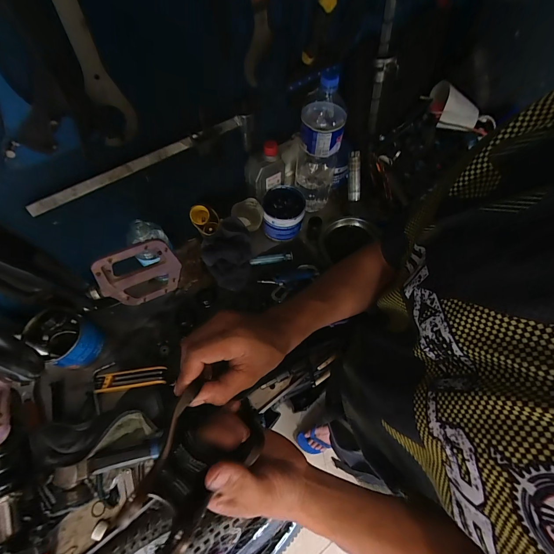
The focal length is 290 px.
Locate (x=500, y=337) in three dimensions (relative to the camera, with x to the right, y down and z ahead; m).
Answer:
(0.156, 0.043, 0.201)

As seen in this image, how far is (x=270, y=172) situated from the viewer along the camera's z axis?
62.5cm

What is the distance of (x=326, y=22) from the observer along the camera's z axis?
43.0cm

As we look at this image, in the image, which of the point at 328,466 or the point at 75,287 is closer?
the point at 75,287

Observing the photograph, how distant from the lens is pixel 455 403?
8.77 inches

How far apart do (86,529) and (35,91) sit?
641mm

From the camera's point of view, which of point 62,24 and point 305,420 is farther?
point 305,420

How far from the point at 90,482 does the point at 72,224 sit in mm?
436

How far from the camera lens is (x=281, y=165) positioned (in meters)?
0.629

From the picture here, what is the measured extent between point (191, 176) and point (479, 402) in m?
0.560

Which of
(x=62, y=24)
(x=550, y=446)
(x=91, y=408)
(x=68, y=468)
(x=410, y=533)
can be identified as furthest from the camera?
(x=91, y=408)

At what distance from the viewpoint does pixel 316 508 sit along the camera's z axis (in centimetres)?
28.0

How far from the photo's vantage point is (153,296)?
1.330 feet

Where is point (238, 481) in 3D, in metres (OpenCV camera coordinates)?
(-0.030, 0.163, 0.229)

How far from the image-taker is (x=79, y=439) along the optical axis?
0.473 metres

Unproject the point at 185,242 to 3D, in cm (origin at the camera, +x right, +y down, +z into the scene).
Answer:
(-22.5, -8.4, 71.0)

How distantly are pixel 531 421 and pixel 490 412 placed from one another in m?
0.024

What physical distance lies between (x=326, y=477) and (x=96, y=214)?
0.544 m

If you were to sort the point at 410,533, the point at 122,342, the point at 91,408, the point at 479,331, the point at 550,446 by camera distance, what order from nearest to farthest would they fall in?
the point at 550,446
the point at 479,331
the point at 410,533
the point at 91,408
the point at 122,342

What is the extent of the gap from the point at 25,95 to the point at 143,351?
437 mm

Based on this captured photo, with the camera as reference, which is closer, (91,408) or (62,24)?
(62,24)

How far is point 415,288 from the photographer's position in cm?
28.5

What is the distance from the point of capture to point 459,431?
217mm
